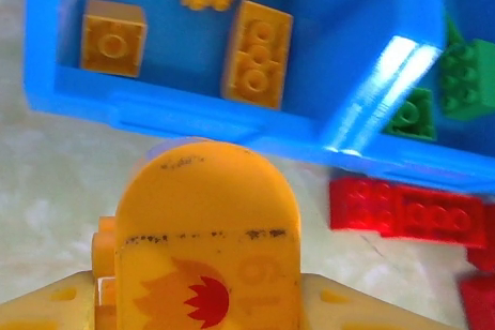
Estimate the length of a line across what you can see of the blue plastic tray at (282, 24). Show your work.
Real size ≈ 16.7 cm
Edges: (27, 24), (442, 24)
Size in the image = 442 - 27 = 415 px
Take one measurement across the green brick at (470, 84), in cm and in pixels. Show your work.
Real size ≈ 5.1 cm
Edges: (467, 44), (474, 117)
Size in the image = √((474 - 467)² + (117 - 44)²) = 73 px
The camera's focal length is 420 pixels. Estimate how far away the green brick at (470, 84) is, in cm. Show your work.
Distance = focal length · real size / size in the image = 420 · 5.1 / 73 = 29.3 cm
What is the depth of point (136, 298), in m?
0.08
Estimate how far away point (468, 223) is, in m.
0.26
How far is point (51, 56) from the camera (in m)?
0.17
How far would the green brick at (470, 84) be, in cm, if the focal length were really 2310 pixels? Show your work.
Distance = focal length · real size / size in the image = 2310 · 5.1 / 73 = 161.4 cm
